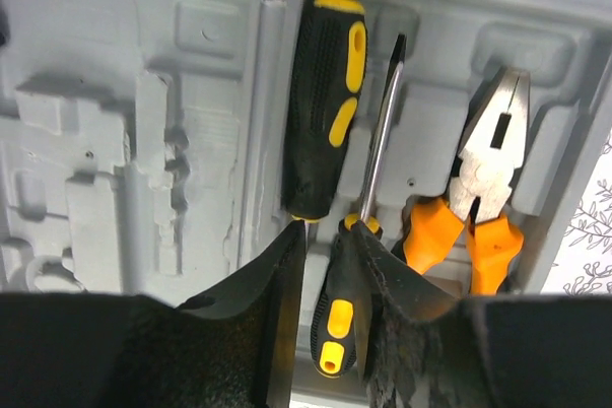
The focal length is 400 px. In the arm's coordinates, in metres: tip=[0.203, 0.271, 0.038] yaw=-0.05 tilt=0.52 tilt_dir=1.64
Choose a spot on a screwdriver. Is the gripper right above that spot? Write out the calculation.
Screwdriver: at (328, 74)
Where the gripper would land: (330, 210)
Offset right in the picture ~ 0.000 m
Offset up in the picture ~ 0.056 m
Picture right, in the arm's axes = (cos(yaw), sin(yaw)) = (cos(-0.05), sin(-0.05)) = (0.999, -0.050)
Picture up, in the arm's axes = (-sin(yaw), cos(yaw)) = (0.050, 0.999)
Move = offset right * picture right + offset up * picture up = 0.000 * (0.999, -0.050) + 0.056 * (0.050, 0.999) = (0.003, 0.056) m
Target = tip + move = (0.203, 0.271) + (0.003, 0.056) = (0.206, 0.327) m
Distance to move = sqrt(0.003**2 + 0.056**2) = 0.056 m
Lined up (within 0.02 m)? 0.056 >= 0.02, so no
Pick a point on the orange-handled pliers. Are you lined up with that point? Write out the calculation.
Orange-handled pliers: at (492, 141)
Where the gripper would land: (330, 210)
Offset right in the picture ~ 0.062 m
Offset up in the picture ~ 0.031 m
Picture right, in the arm's axes = (cos(yaw), sin(yaw)) = (cos(-0.05), sin(-0.05)) = (0.999, -0.050)
Picture up, in the arm's axes = (-sin(yaw), cos(yaw)) = (0.050, 0.999)
Move = offset right * picture right + offset up * picture up = 0.062 * (0.999, -0.050) + 0.031 * (0.050, 0.999) = (0.063, 0.028) m
Target = tip + move = (0.203, 0.271) + (0.063, 0.028) = (0.266, 0.299) m
Distance to move = sqrt(0.063**2 + 0.028**2) = 0.069 m
Lined up (within 0.02 m)? 0.069 >= 0.02, so no
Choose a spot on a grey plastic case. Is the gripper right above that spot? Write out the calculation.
Grey plastic case: at (147, 54)
Where the gripper would land: (330, 210)
Offset right in the picture ~ -0.076 m
Offset up in the picture ~ 0.062 m
Picture right, in the arm's axes = (cos(yaw), sin(yaw)) = (cos(-0.05), sin(-0.05)) = (0.999, -0.050)
Picture up, in the arm's axes = (-sin(yaw), cos(yaw)) = (0.050, 0.999)
Move = offset right * picture right + offset up * picture up = -0.076 * (0.999, -0.050) + 0.062 * (0.050, 0.999) = (-0.073, 0.066) m
Target = tip + move = (0.203, 0.271) + (-0.073, 0.066) = (0.130, 0.337) m
Distance to move = sqrt((-0.073)**2 + 0.066**2) = 0.098 m
Lined up (within 0.02 m)? 0.098 >= 0.02, so no
